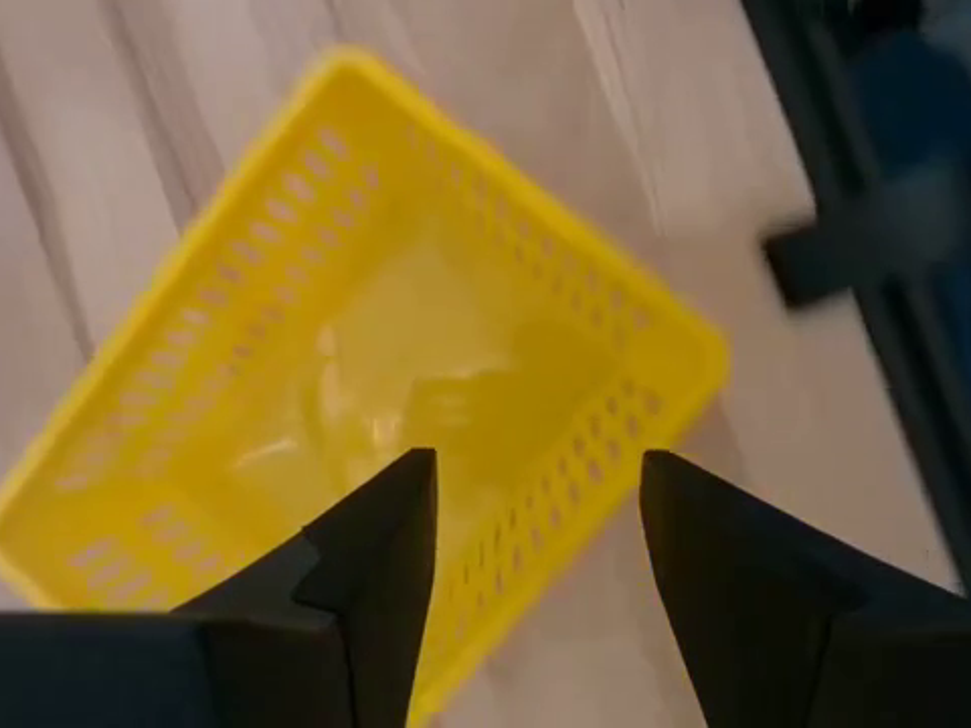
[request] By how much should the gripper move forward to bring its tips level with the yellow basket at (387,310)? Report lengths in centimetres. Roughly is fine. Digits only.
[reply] 10
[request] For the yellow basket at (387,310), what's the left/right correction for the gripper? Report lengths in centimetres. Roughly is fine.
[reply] left 4
